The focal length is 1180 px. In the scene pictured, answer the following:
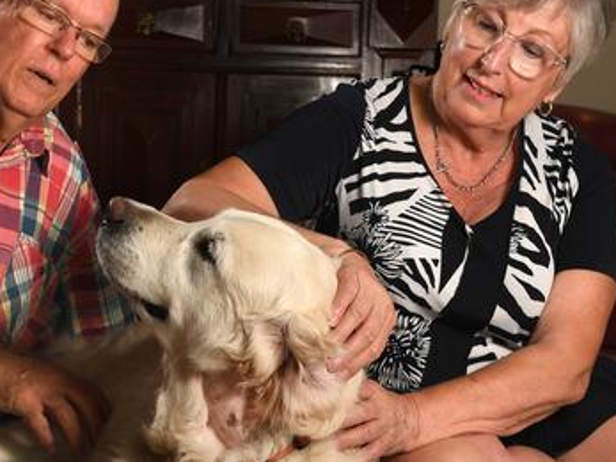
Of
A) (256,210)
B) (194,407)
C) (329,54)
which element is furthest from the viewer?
(329,54)

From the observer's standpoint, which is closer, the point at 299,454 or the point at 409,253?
the point at 299,454

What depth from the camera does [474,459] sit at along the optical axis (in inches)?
68.5

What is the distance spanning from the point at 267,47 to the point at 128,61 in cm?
42

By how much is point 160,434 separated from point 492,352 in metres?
0.67

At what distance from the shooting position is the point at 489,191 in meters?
1.96

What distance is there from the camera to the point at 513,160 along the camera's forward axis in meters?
1.99

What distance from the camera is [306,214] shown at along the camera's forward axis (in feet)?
6.19

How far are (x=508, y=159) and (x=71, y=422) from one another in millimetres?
906

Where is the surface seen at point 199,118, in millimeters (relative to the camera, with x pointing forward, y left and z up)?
(3554, 327, 341)

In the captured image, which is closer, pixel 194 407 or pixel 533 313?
pixel 194 407

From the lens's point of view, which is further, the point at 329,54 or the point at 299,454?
the point at 329,54

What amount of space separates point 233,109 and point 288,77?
0.19 m

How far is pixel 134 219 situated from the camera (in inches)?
58.3

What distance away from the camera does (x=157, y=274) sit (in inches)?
57.3

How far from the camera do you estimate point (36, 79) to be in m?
1.64

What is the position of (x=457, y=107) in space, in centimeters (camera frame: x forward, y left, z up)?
(188, -23, 19)

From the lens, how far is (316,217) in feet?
6.45

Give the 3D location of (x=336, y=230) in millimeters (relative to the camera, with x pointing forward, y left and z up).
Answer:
(1945, -46, 2)

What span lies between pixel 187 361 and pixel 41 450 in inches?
11.2

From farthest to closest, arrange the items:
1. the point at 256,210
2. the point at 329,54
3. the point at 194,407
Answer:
1. the point at 329,54
2. the point at 256,210
3. the point at 194,407

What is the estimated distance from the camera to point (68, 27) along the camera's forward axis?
5.39ft

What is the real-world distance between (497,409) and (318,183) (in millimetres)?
438
